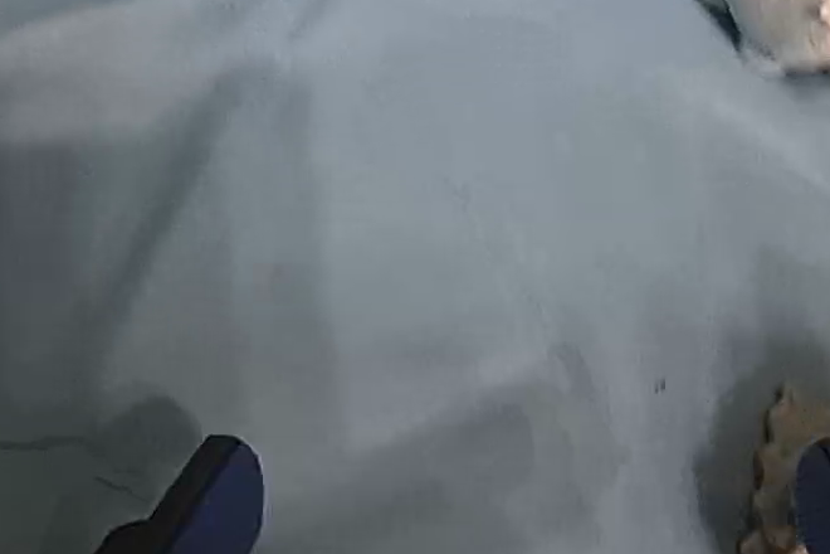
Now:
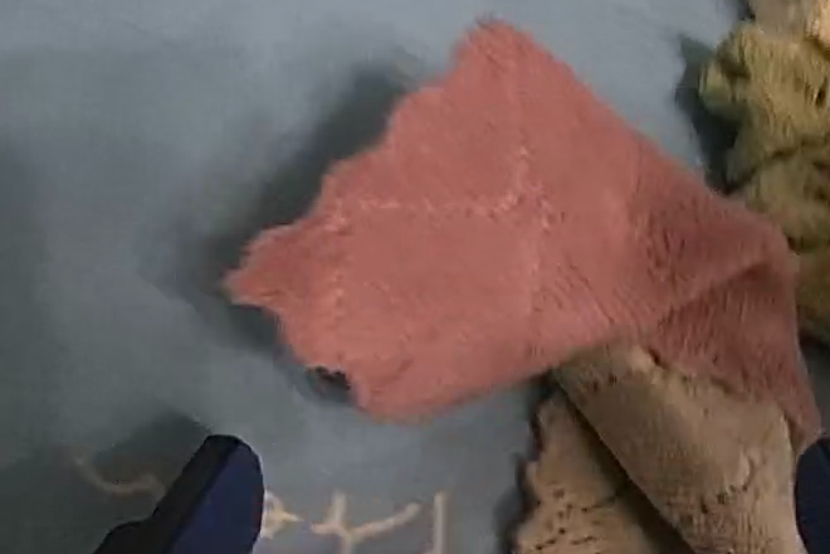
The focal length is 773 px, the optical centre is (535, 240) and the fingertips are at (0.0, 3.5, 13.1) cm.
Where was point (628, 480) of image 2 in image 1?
out of view
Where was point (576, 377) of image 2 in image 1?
[781, 518]
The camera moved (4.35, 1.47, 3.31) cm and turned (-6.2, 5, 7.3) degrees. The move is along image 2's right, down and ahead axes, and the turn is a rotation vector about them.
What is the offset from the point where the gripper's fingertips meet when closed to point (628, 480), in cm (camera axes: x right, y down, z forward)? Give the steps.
In image 1: out of view, so can't triangulate
Depth by eye ≈ 14.9 cm
Right of the camera ≈ 1.9 cm
Down from the camera ≈ 4.8 cm
Offset = (right, down, depth) − fingertips = (1.9, 4.8, 14.9) − (0.0, 3.5, 13.1) = (1.9, 1.3, 1.8) cm
Between the fingers? maybe
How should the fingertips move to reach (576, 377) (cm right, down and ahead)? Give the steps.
In image 1: (781, 518)
Lens distortion: too large to triangulate
Depth by eye ≈ 15.4 cm
Right of the camera = (x − centre x) × depth / focal length = (576 − 535) × 15.4 / 773 = 0.8 cm
Down from the camera = (y − centre y) × depth / focal length = (377 − 240) × 15.4 / 773 = 2.7 cm
Offset = (right, down, depth) − fingertips = (0.8, 2.7, 15.4) − (0.0, 3.5, 13.1) = (0.8, -0.8, 2.3) cm
Between the fingers? no
